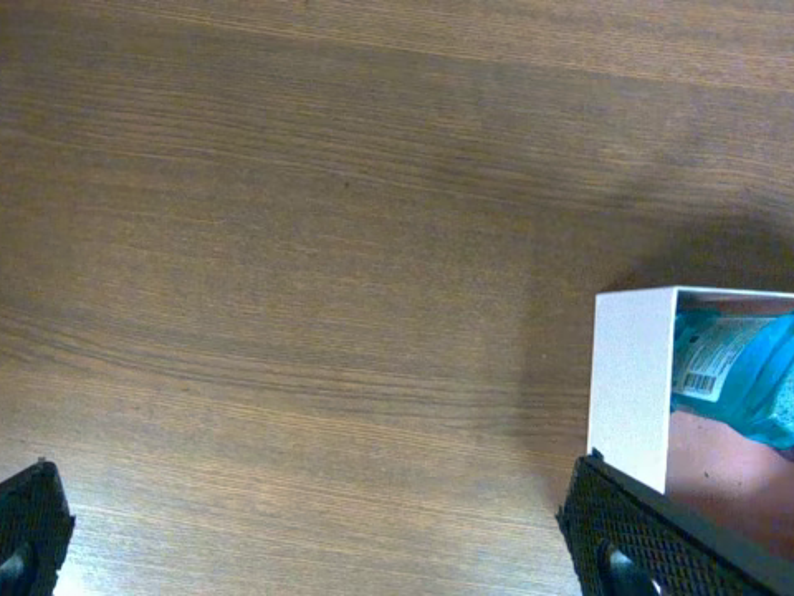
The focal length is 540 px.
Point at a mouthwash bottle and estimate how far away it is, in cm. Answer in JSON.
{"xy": [758, 365], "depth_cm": 27.4}
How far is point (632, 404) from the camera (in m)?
0.328
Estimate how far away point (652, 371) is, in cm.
31.1
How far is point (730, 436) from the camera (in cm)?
38.2
